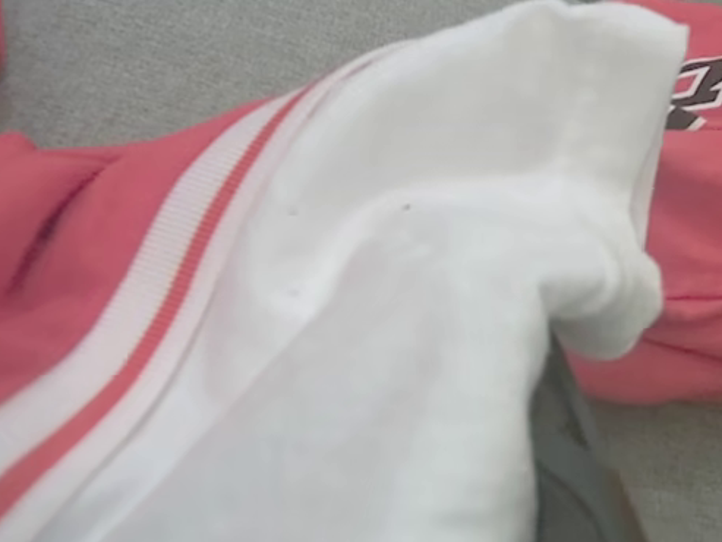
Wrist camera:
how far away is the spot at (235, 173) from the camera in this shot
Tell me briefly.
0.127 m, roughly.
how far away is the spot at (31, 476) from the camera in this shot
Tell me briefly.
0.108 m, roughly.
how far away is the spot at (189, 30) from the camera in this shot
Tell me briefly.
0.234 m, roughly.
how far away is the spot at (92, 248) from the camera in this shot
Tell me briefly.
0.130 m, roughly.
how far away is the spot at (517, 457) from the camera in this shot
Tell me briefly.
0.076 m, roughly.
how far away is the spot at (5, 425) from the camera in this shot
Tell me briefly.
0.113 m, roughly.
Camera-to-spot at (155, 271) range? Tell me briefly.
Its depth is about 0.124 m.
